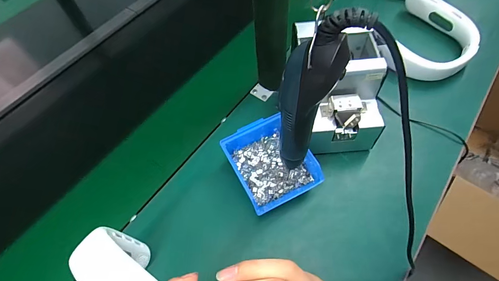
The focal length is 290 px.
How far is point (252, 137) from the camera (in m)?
0.453
